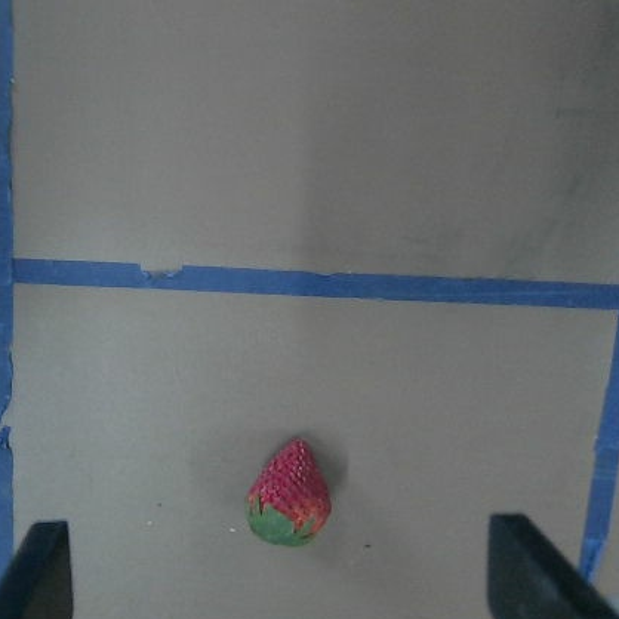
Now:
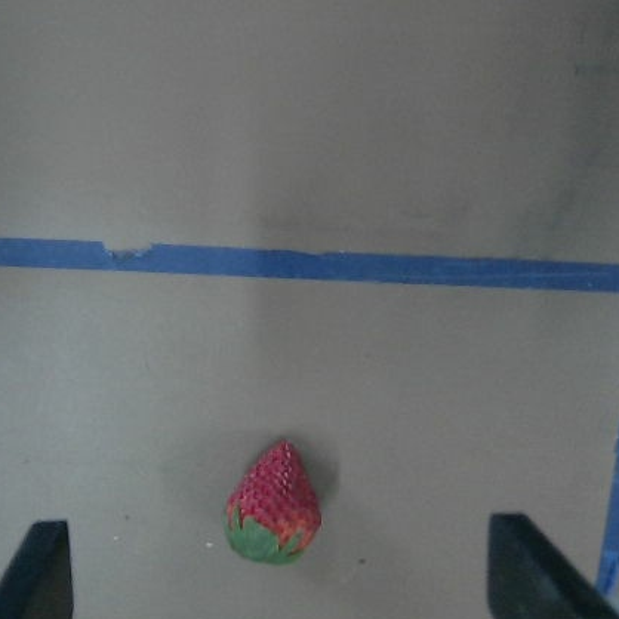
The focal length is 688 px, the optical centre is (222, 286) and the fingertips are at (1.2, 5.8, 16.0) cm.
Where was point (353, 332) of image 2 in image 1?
[359, 343]
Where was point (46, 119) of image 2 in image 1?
[91, 157]
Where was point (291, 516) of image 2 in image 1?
[305, 504]
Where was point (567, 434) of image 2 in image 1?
[551, 434]
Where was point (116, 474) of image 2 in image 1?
[150, 467]
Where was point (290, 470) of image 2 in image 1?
[304, 464]
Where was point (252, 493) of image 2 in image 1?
[270, 484]
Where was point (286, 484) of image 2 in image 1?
[300, 477]
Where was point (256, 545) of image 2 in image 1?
[274, 529]
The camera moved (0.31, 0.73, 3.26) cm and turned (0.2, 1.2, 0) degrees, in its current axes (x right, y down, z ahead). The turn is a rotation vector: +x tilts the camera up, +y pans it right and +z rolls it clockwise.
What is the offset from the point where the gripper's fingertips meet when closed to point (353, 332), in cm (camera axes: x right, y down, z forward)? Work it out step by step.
In image 1: (359, 343)
Lens distortion: small
Without the rotation = (359, 343) rotated by (-0.2, -1.2, 0) degrees = (344, 345)
Shift in y = 345 − 332 = 13 px
Pixels from centre = 345 − 286 = 59 px
Depth = (focal length × move down − pixels from centre × move ahead) / shift = (688 × 0.73 − 59 × 3.26) / 13 = (502.24 − 192.34) / 13 = 309.9 / 13 = 23.8 cm
Right of the camera = (x − centre x) × depth / focal length = (353 − 222) × 23.8 / 688 = 4.5 cm
Down from the camera = (y − centre y) × depth / focal length = (332 − 286) × 23.8 / 688 = 1.6 cm
From the fingertips = (right, down, depth) − fingertips = (4.5, 1.6, 23.8) − (1.2, 5.8, 16.0) = (3.3, -4.2, 7.8) cm
Between the fingers? no
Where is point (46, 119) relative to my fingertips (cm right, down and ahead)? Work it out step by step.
In image 1: (91, 157)
Lens distortion: small
Without the rotation = (91, 157) rotated by (-0.2, -1.2, 0) degrees = (76, 159)
Shift in y = 159 − 119 = 40 px
Pixels from centre = 159 − 286 = -127 px
Depth = (focal length × move down − pixels from centre × move ahead) / shift = (688 × 0.73 − (-127) × 3.26) / 40 = (502.24 − (-414.02)) / 40 = 916.26 / 40 = 22.9 cm
Right of the camera = (x − centre x) × depth / focal length = (46 − 222) × 22.9 / 688 = -5.9 cm
Down from the camera = (y − centre y) × depth / focal length = (119 − 286) × 22.9 / 688 = -5.6 cm
From the fingertips = (right, down, depth) − fingertips = (-5.9, -5.6, 22.9) − (1.2, 5.8, 16.0) = (-7.1, -11.4, 6.9) cm
Between the fingers? no
